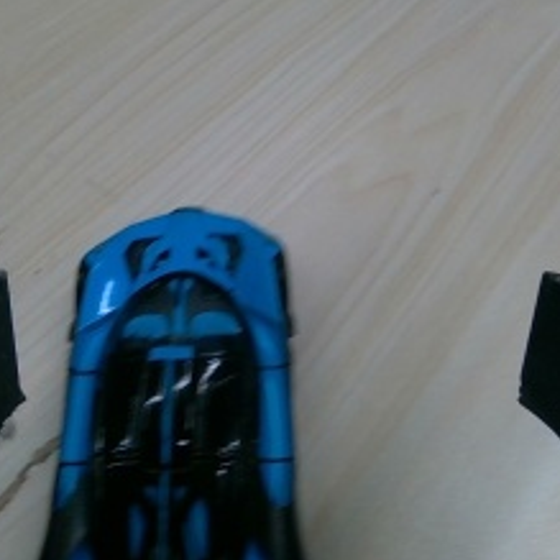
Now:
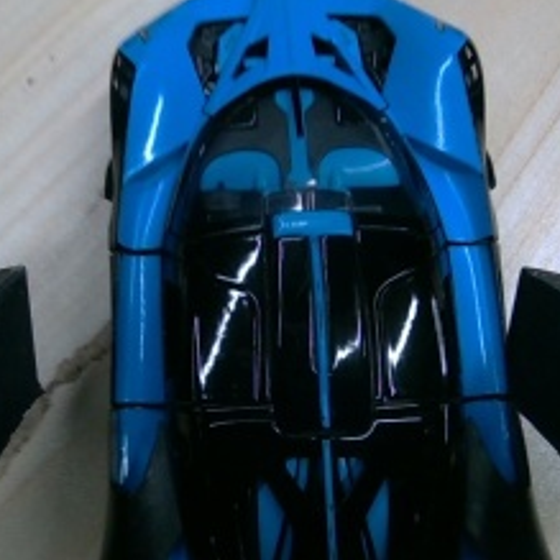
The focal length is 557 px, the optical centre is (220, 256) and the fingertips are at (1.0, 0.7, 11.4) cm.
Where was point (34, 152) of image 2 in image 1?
[35, 315]
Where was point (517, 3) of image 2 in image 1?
[344, 220]
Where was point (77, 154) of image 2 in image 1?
[61, 317]
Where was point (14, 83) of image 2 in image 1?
[27, 272]
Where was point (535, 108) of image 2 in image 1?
[351, 287]
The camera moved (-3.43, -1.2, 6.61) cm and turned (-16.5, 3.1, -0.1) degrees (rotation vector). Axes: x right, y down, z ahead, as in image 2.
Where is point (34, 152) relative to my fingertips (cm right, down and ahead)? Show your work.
Match in image 1: (35, 315)
Lens distortion: small
Without the rotation = (35, 315) rotated by (16.5, -3.1, 0.1) degrees = (-2, 152)
Shift in x = -2 - 34 = -36 px
Pixels from centre = -2 - 220 = -222 px
Depth = (focal length * move right - pixels from centre * move ahead) / shift = (557 * (-3.43) - (-222) * 6.61) / (-36) = (-1910.51 - (-1467.42)) / (-36) = -443.09 / (-36) = 12.3 cm
Right of the camera = (x - centre x) * depth / focal length = (34 - 220) * 12.3 / 557 = -4.1 cm
Down from the camera = (y - centre y) * depth / focal length = (152 - 256) * 12.3 / 557 = -2.3 cm
From the fingertips = (right, down, depth) - fingertips = (-4.1, -2.3, 12.3) - (1.0, 0.7, 11.4) = (-5.1, -3.0, 0.9) cm
Between the fingers? no
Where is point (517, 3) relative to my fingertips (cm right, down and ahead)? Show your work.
Match in image 1: (344, 220)
Lens distortion: small
Without the rotation = (344, 220) rotated by (16.5, -3.1, 0.1) degrees = (319, 53)
Shift in x = 319 - 517 = -198 px
Pixels from centre = 319 - 220 = 99 px
Depth = (focal length * move right - pixels from centre * move ahead) / shift = (557 * (-3.43) - 99 * 6.61) / (-198) = (-1910.51 - 654.39) / (-198) = -2564.9 / (-198) = 13.0 cm
Right of the camera = (x - centre x) * depth / focal length = (517 - 220) * 13.0 / 557 = 6.9 cm
Down from the camera = (y - centre y) * depth / focal length = (3 - 256) * 13.0 / 557 = -5.9 cm
From the fingertips = (right, down, depth) - fingertips = (6.9, -5.9, 13.0) - (1.0, 0.7, 11.4) = (5.9, -6.6, 1.6) cm
Between the fingers? no
